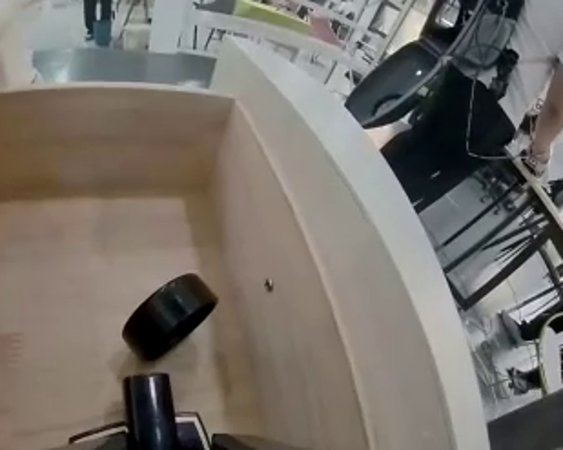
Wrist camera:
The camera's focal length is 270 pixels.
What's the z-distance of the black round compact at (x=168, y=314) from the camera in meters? 0.106
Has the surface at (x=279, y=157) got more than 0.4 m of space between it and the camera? No.
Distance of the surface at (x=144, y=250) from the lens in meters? 0.159
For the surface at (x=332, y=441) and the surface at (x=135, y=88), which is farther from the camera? surface at (x=135, y=88)
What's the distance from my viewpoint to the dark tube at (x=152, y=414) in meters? 0.071
